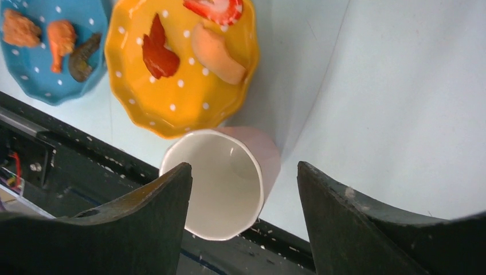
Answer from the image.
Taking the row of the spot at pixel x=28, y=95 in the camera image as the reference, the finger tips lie below it.
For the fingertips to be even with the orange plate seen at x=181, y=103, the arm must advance 13.8 cm.
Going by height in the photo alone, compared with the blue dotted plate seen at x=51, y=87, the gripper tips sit lower.
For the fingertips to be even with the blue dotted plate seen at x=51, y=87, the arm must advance 20.0 cm.
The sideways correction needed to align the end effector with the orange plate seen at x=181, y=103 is 7.6 cm left.
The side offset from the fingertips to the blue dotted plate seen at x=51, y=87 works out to 28.2 cm left.
